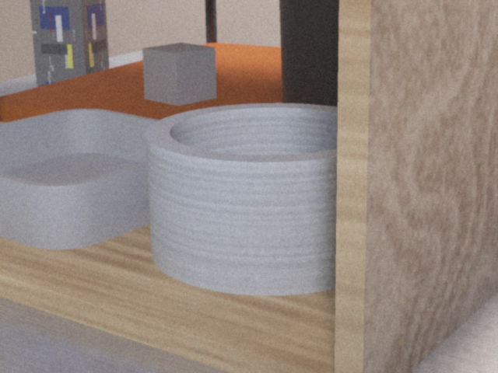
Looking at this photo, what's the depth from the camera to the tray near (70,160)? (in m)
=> 0.487
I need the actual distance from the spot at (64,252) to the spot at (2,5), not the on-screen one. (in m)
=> 4.490
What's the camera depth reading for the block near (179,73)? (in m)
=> 0.600
